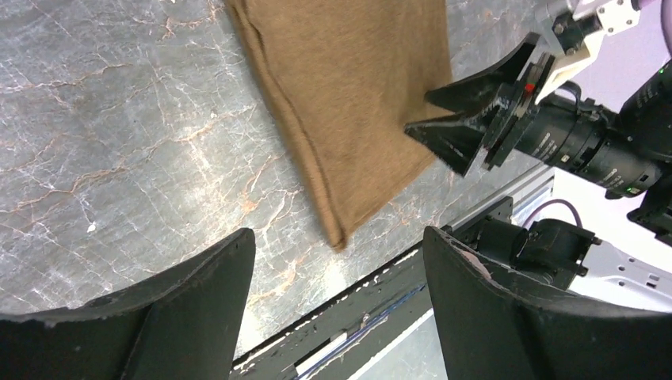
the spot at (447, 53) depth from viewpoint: 40 centimeters.
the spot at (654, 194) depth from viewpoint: 27 centimeters.
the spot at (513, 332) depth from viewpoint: 7 centimeters.
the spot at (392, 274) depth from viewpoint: 43 centimeters.
